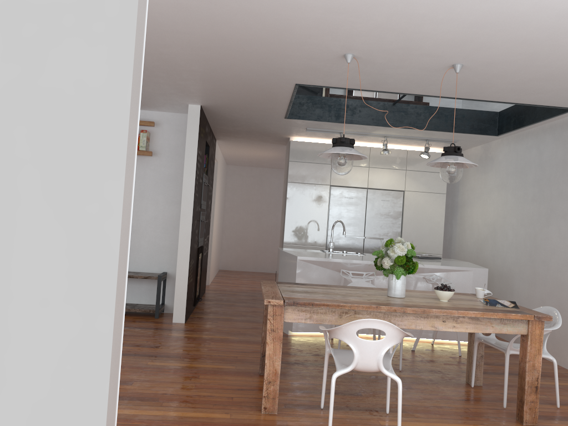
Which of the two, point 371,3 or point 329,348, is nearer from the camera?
point 371,3

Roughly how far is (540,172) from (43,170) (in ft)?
17.9

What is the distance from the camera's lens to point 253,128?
690 cm

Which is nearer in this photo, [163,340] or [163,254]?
[163,340]

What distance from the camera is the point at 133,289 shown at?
612 cm

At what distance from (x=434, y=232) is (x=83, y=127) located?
266 inches

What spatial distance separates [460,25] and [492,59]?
0.69 meters

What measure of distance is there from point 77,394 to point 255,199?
418 inches

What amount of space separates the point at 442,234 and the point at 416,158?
120cm

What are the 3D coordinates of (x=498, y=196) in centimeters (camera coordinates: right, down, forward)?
(276, -22, 634)

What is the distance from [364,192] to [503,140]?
6.61 feet

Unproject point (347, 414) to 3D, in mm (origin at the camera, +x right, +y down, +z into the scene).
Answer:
(417, 1321, 3232)

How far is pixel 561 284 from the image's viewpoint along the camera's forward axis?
4.95 m

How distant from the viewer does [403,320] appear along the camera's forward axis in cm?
322

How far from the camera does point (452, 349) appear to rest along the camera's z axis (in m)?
5.26

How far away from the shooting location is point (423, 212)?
24.2 feet

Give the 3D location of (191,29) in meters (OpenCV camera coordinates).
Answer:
(-0.63, -1.26, 3.37)

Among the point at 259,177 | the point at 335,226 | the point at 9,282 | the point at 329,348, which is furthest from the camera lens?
the point at 259,177

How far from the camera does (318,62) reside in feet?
12.8

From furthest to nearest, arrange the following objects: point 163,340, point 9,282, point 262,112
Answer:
point 262,112, point 163,340, point 9,282

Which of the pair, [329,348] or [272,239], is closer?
[329,348]

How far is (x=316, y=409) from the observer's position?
10.7 ft

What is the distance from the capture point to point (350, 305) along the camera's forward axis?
314 centimetres
